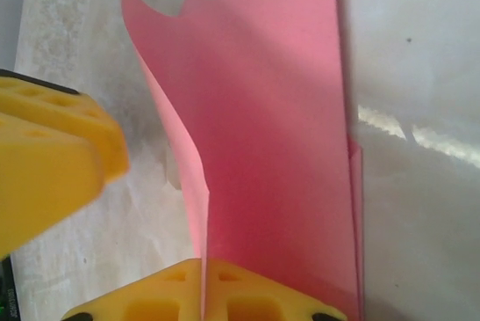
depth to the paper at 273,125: 0.093 metres
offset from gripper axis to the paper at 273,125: right by 0.018 metres, up by 0.037 metres
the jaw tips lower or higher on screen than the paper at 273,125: lower
